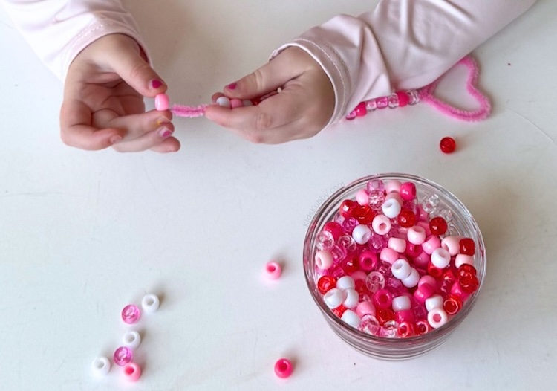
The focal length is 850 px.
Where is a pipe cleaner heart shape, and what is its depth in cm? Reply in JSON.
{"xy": [471, 91], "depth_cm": 47.4}
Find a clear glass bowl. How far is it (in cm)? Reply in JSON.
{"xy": [384, 343], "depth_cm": 38.3}
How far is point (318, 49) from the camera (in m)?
0.45
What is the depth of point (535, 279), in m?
0.42
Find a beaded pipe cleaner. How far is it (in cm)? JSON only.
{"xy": [369, 103], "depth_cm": 47.5}
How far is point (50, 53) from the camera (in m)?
0.48
